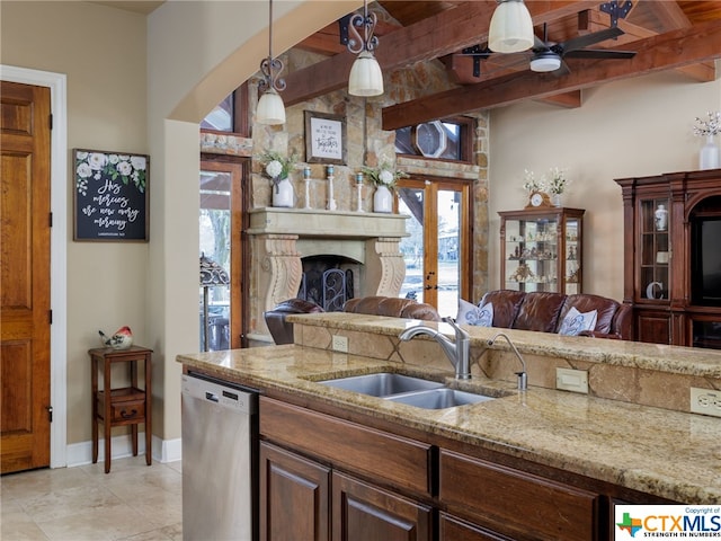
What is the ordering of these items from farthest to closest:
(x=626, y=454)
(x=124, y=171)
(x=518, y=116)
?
(x=518, y=116)
(x=124, y=171)
(x=626, y=454)

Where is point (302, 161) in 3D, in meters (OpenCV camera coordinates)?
(-0.60, -1.13, 6.94)

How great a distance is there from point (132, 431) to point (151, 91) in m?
2.33

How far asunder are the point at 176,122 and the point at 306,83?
7.25 ft

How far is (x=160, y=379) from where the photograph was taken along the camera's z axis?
177 inches

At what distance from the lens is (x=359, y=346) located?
9.78 feet

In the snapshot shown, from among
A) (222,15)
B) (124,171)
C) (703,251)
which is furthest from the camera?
(703,251)

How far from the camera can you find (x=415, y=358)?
106 inches

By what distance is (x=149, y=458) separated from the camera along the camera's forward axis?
436 centimetres

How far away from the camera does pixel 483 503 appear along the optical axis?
1.61 meters

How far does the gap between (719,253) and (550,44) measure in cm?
302

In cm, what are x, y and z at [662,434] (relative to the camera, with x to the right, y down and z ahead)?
(74, 40, 162)

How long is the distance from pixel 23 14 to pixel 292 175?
121 inches

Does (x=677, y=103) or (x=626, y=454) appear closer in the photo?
(x=626, y=454)

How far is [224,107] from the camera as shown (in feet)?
21.4

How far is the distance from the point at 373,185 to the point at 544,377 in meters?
5.36

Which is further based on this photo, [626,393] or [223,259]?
[223,259]

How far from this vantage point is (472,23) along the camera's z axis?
4684 mm

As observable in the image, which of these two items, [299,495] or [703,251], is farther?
[703,251]

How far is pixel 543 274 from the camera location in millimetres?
7617

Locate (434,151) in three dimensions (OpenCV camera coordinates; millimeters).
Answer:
(913, -1471, 8234)

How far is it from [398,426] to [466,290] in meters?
6.67

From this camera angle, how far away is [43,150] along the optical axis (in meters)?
4.23
